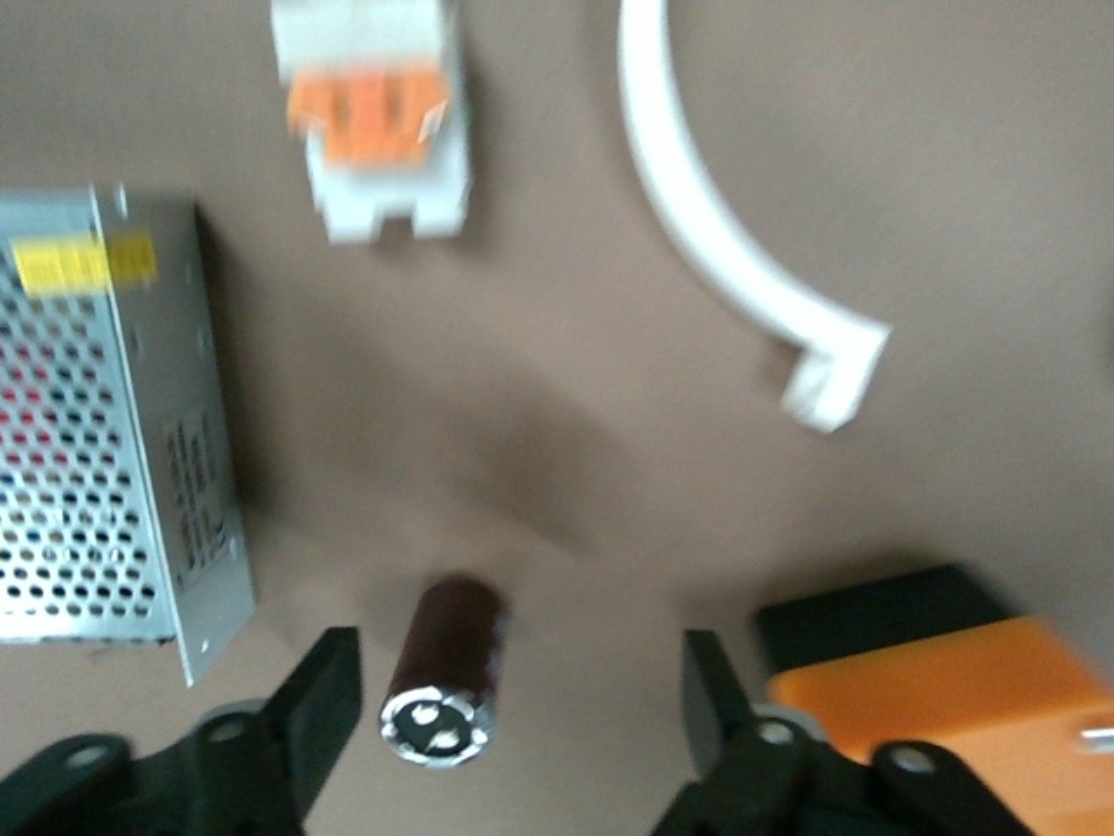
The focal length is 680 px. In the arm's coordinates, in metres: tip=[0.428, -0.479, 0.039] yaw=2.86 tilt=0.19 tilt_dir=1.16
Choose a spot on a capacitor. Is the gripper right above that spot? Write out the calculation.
Capacitor: pixel (444, 671)
Spot straight below the gripper: (532, 584)
Gap right in the image ~ -0.019 m
Gap up in the image ~ 0.002 m
Image right, in the arm's axes = (cos(yaw), sin(yaw)) = (cos(2.86), sin(2.86)) = (-0.961, 0.278)
Image up, in the arm's axes = (-sin(yaw), cos(yaw)) = (-0.278, -0.961)
Move = gap right * image right + gap up * image up = -0.019 * (-0.961, 0.278) + 0.002 * (-0.278, -0.961) = (0.018, -0.007) m
New position = tip + move = (0.428, -0.479) + (0.018, -0.007) = (0.446, -0.486) m
Distance to move = sqrt(0.018**2 + (-0.007)**2) = 0.019 m
Lined up (within 0.02 m)? 0.019 < 0.02, so yes
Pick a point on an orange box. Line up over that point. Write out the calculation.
Orange box: pixel (949, 671)
Spot straight below the gripper: (532, 584)
Gap right in the image ~ 0.110 m
Gap up in the image ~ -0.006 m
Image right, in the arm's axes = (cos(yaw), sin(yaw)) = (cos(2.86), sin(2.86)) = (-0.961, 0.278)
Image up, in the arm's axes = (-sin(yaw), cos(yaw)) = (-0.278, -0.961)
Move = gap right * image right + gap up * image up = 0.110 * (-0.961, 0.278) + (-0.006) * (-0.278, -0.961) = (-0.104, 0.036) m
New position = tip + move = (0.428, -0.479) + (-0.104, 0.036) = (0.324, -0.443) m
Distance to move = sqrt((-0.104)**2 + 0.036**2) = 0.110 m
Lined up to begin with (within 0.02 m)? 0.110 >= 0.02, so no
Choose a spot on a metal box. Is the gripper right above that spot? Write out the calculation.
Metal box: pixel (105, 418)
Spot straight below the gripper: (532, 584)
Gap right in the image ~ -0.096 m
Gap up in the image ~ 0.066 m
Image right, in the arm's axes = (cos(yaw), sin(yaw)) = (cos(2.86), sin(2.86)) = (-0.961, 0.278)
Image up, in the arm's axes = (-sin(yaw), cos(yaw)) = (-0.278, -0.961)
Move = gap right * image right + gap up * image up = -0.096 * (-0.961, 0.278) + 0.066 * (-0.278, -0.961) = (0.074, -0.090) m
New position = tip + move = (0.428, -0.479) + (0.074, -0.090) = (0.502, -0.569) m
Distance to move = sqrt(0.074**2 + (-0.090)**2) = 0.117 m
Lined up (within 0.02 m)? 0.117 >= 0.02, so no
